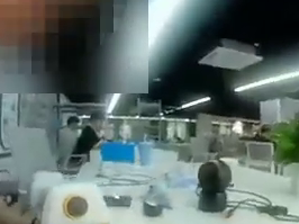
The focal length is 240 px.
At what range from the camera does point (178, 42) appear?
13.062ft

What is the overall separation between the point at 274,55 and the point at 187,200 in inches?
155.05

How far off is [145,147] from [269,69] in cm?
376.0

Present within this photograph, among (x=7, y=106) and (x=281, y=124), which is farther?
(x=7, y=106)

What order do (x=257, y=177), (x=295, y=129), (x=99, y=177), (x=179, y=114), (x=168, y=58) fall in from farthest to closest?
1. (x=179, y=114)
2. (x=168, y=58)
3. (x=257, y=177)
4. (x=99, y=177)
5. (x=295, y=129)

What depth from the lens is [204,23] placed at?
3311 millimetres

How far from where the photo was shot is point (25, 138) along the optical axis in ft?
3.93

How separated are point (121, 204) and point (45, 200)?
0.44 metres

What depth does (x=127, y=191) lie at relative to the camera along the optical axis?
0.81 m

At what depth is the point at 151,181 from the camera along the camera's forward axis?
0.97 metres

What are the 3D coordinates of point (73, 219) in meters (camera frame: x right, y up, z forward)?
(-0.077, -0.104, 0.212)

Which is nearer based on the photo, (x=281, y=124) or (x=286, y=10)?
(x=281, y=124)

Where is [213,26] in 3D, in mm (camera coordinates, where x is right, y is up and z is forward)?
(948, 1323, 3344)

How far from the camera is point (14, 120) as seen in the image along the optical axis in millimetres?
2802

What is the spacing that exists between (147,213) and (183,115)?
16.936 ft

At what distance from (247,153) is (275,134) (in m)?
2.73

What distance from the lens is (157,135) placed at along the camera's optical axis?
559.5 centimetres

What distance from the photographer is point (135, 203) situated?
0.64 meters

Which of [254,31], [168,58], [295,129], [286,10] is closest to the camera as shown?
[295,129]

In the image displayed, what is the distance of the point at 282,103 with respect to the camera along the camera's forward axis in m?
4.23

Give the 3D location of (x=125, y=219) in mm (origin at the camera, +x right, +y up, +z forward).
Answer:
(-55, -242, 502)

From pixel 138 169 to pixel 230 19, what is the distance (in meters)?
2.72

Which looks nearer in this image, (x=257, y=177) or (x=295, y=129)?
(x=295, y=129)
